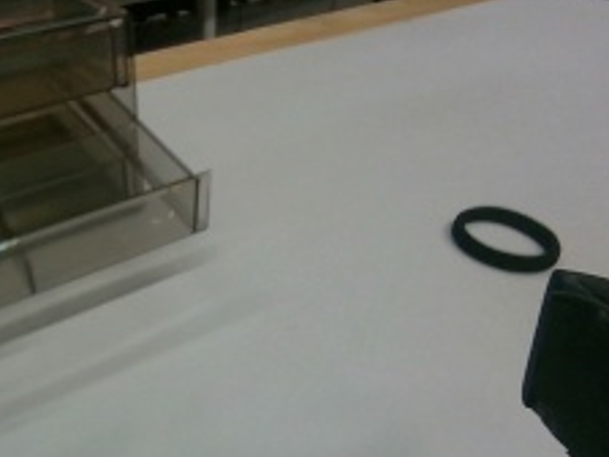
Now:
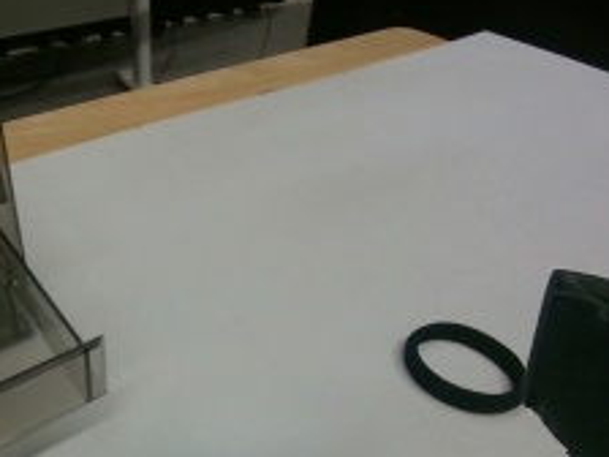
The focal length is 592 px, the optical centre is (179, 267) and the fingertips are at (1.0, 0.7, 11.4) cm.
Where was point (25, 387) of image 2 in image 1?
[132, 218]
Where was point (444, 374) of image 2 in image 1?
[487, 242]
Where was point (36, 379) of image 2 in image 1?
[143, 209]
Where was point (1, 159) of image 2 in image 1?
[127, 51]
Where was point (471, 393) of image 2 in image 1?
[510, 256]
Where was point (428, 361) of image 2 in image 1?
[473, 234]
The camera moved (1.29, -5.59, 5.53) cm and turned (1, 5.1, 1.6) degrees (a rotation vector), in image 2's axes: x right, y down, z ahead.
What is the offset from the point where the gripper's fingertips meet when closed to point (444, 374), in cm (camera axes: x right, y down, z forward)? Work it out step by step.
Match in image 1: (487, 242)
Lens distortion: small
Without the rotation = (487, 242) rotated by (-1, -5.1, -1.6) degrees = (422, 246)
Parallax in y = 246 - 374 = -128 px
Pixels from centre = 246 - 267 = -21 px
Depth = (focal length × move down - pixels from centre × move ahead) / parallax = (592 × (-5.59) - (-21) × 5.53) / (-128) = (-3309.28 - (-116.13)) / (-128) = -3193.15 / (-128) = 24.9 cm
Right of the camera = (x - centre x) × depth / focal length = (444 - 179) × 24.9 / 592 = 11.1 cm
Down from the camera = (y - centre y) × depth / focal length = (374 - 267) × 24.9 / 592 = 4.5 cm
Offset = (right, down, depth) - fingertips = (11.1, 4.5, 24.9) - (1.0, 0.7, 11.4) = (10.1, 3.8, 13.5) cm
Between the fingers? no
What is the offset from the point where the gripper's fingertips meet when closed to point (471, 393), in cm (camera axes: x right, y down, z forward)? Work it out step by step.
Match in image 1: (510, 256)
Lens distortion: small
Without the rotation = (510, 256) rotated by (-1, -5.1, -1.6) degrees = (444, 258)
Parallax in y = 258 - 393 = -135 px
Pixels from centre = 258 - 267 = -9 px
Depth = (focal length × move down - pixels from centre × move ahead) / parallax = (592 × (-5.59) - (-9) × 5.53) / (-135) = (-3309.28 - (-49.77)) / (-135) = -3259.51 / (-135) = 24.1 cm
Right of the camera = (x - centre x) × depth / focal length = (471 - 179) × 24.1 / 592 = 11.9 cm
Down from the camera = (y - centre y) × depth / focal length = (393 - 267) × 24.1 / 592 = 5.1 cm
Offset = (right, down, depth) - fingertips = (11.9, 5.1, 24.1) - (1.0, 0.7, 11.4) = (10.9, 4.4, 12.7) cm
Between the fingers? no
